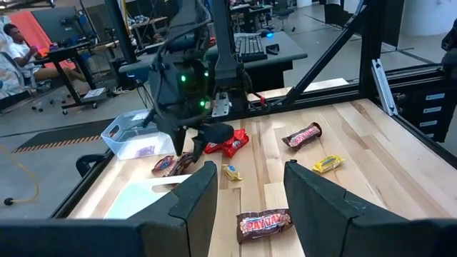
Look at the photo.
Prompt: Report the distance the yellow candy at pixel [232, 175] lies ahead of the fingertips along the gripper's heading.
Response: Around 31.0 centimeters to go.

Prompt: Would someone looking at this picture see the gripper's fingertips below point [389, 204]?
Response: Nope.

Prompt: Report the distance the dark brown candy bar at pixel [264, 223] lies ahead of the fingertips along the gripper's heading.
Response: Around 17.2 centimeters to go.

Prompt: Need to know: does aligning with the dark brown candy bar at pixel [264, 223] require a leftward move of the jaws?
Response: Nope.

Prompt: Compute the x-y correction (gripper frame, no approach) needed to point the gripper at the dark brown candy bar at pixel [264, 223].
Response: The gripper should go 3.9 centimeters to the right and 18.5 centimeters down.

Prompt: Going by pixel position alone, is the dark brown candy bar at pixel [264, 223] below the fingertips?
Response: Yep.

